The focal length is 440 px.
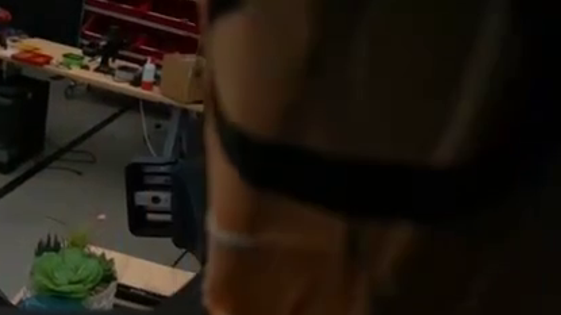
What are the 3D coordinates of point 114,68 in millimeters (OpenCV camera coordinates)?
(-1086, -582, 2760)

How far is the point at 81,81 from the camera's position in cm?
253.3

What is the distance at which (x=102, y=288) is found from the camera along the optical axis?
62.2 cm

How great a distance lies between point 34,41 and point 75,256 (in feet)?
9.340

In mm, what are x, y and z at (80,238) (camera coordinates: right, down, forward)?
(-307, 125, 647)

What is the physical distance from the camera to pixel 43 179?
270.2 centimetres

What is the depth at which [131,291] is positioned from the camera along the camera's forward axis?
787 millimetres

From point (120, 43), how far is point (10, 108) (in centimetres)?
89.7

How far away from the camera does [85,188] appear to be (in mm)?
2755

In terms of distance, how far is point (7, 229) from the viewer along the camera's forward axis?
2.145 meters

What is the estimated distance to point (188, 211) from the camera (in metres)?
0.290

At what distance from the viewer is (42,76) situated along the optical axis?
277.7cm

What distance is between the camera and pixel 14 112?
255.2 cm

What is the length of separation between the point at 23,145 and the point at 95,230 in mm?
915

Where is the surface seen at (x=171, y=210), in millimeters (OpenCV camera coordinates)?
(-78, 37, 304)
